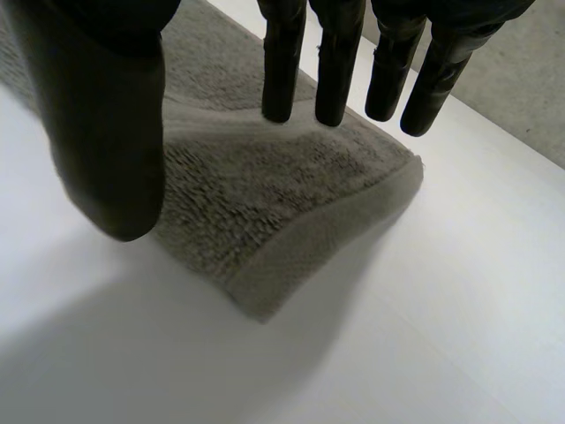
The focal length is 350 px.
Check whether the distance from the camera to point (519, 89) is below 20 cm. no
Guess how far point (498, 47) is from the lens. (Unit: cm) I'd say 52.8 cm.
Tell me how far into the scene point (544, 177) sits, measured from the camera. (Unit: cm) Point (544, 177) sits about 46.6 cm away.
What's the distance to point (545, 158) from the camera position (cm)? Looks like 52.5 cm.
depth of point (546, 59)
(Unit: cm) 50.2 cm from the camera.
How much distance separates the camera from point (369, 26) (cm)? Depth: 61.7 cm.
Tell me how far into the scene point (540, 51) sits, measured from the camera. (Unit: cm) Depth: 50.2 cm.
